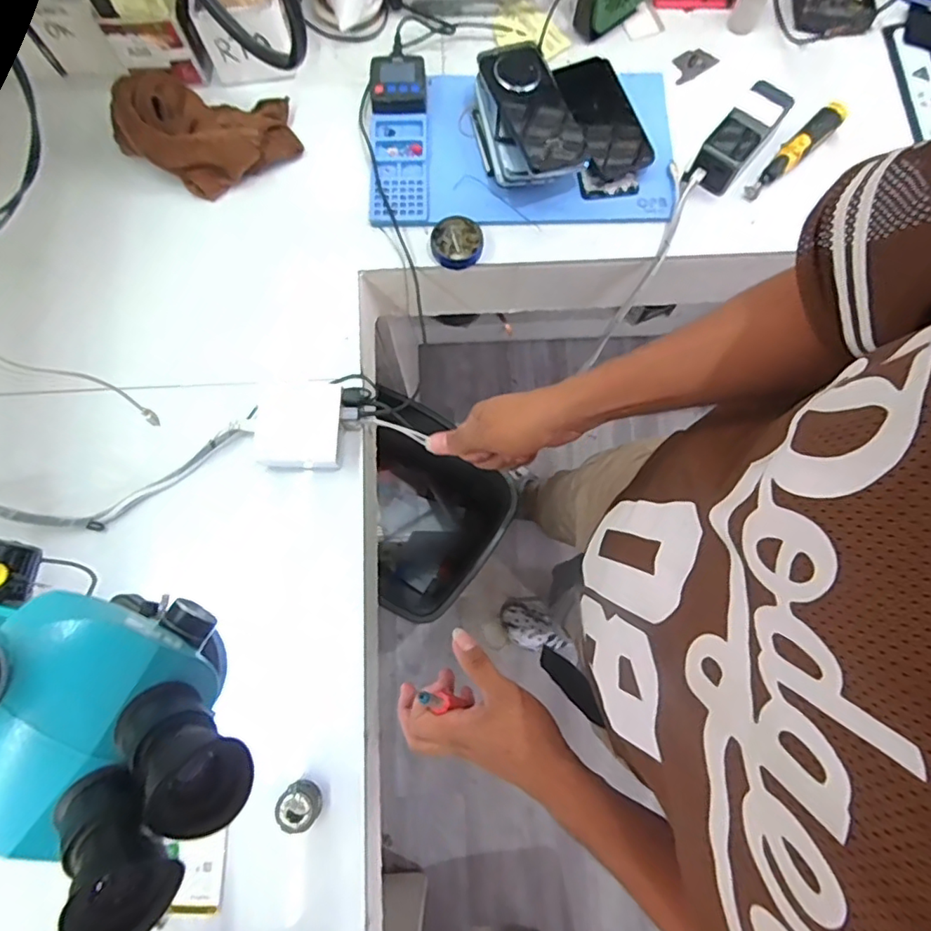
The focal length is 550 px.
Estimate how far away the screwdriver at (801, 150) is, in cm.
70.3
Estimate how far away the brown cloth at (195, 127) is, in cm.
67.6
